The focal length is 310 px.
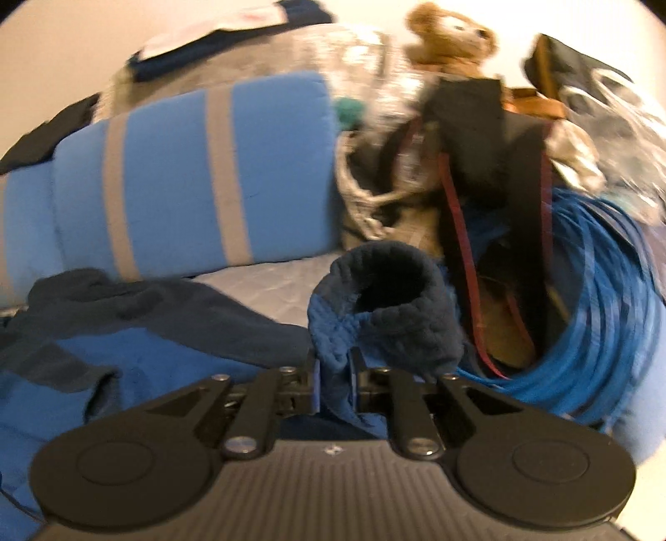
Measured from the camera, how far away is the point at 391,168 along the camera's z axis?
433 millimetres

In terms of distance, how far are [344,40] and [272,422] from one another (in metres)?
0.684

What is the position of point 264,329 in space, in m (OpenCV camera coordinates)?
(-0.078, 0.054, 0.353)

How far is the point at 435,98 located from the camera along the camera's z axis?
39.6 cm

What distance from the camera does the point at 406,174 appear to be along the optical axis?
425mm

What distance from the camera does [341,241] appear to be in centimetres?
53.7

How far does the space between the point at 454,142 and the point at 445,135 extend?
0.81 inches

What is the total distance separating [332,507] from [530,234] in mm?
325

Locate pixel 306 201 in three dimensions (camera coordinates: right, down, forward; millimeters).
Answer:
(-43, -133, 493)

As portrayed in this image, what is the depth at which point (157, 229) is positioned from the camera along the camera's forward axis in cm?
46.5

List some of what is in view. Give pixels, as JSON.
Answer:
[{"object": "sleeve cuff", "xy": [386, 303]}]

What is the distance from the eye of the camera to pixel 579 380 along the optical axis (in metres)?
0.191

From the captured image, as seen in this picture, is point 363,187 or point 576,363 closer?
point 576,363

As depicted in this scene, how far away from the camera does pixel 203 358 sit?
0.327 m

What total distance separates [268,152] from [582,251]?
1.476 ft

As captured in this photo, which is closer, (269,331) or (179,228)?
(269,331)

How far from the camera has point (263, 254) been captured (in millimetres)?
516

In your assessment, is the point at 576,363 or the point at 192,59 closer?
the point at 576,363
